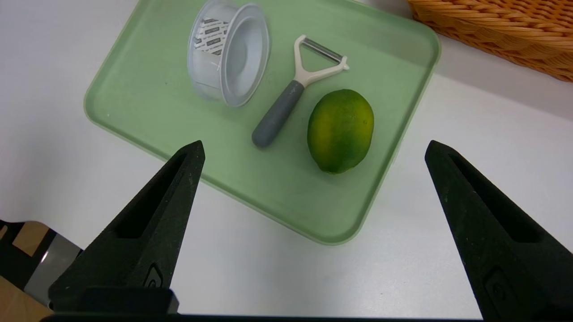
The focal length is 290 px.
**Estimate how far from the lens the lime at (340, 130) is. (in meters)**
Approx. 0.264m.

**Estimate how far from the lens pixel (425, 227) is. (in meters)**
Approx. 0.299m.

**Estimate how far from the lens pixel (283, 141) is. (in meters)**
Approx. 0.335m.

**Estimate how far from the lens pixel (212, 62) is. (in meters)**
Approx. 0.264m.

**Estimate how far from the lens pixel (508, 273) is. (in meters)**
Approx. 0.069m.

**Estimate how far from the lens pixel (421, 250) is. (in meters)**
Approx. 0.296m.

